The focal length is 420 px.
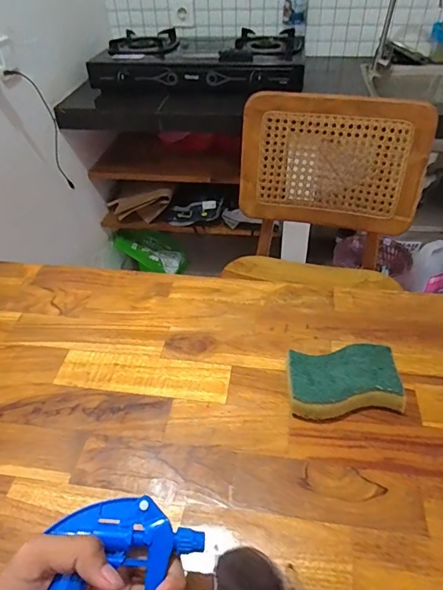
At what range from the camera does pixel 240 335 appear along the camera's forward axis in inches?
19.72

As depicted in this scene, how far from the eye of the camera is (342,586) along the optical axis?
1.027 ft

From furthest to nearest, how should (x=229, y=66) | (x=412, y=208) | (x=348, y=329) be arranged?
(x=229, y=66) > (x=412, y=208) > (x=348, y=329)

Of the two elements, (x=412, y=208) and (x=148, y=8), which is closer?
(x=412, y=208)

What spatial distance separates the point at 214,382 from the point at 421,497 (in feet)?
0.710

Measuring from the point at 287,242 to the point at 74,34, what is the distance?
1.043m

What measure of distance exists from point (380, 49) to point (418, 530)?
155.4cm

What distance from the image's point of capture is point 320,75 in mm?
1672

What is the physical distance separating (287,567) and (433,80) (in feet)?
5.401

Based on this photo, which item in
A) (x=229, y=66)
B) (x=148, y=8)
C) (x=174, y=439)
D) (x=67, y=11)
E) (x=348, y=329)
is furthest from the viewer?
(x=148, y=8)

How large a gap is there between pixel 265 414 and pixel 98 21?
1.717m

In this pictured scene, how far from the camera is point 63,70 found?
1.375 metres

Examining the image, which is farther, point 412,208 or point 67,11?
point 67,11

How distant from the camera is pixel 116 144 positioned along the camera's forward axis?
1.593 meters

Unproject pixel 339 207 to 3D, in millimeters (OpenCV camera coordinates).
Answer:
(262, -194, 929)

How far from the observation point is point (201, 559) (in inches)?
12.77

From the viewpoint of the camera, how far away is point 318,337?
0.495m

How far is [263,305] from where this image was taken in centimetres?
53.7

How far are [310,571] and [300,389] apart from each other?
149 millimetres

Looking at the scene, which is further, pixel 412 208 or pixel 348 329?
pixel 412 208

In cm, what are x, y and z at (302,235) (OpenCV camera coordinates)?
(28.5, -21.0, 147.8)

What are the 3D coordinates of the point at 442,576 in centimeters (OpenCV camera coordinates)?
(16.6, 21.1, 31.4)

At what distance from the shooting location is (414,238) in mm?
1692
